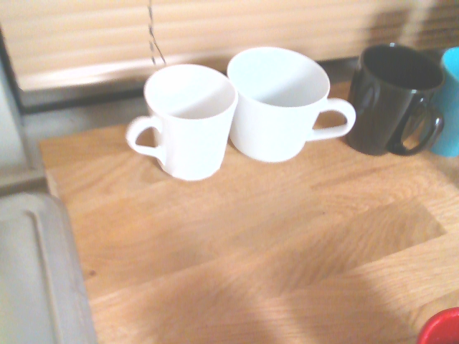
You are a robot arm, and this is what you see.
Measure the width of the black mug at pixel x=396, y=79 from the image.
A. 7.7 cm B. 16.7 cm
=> A
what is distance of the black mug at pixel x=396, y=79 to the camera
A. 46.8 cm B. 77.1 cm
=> A
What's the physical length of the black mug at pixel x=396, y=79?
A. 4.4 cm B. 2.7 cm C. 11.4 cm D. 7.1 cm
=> C
